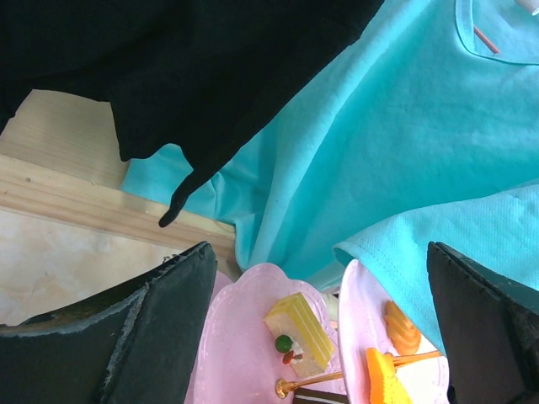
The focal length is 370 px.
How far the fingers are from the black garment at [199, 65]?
The straight-line distance between the gripper tips and the black garment at [199, 65] is 181 mm.

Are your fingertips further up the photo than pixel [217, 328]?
Yes.

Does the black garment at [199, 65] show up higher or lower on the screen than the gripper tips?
The black garment at [199, 65] is higher in the 2D image.

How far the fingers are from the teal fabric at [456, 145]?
The straight-line distance between the gripper tips and the teal fabric at [456, 145] is 188 mm.

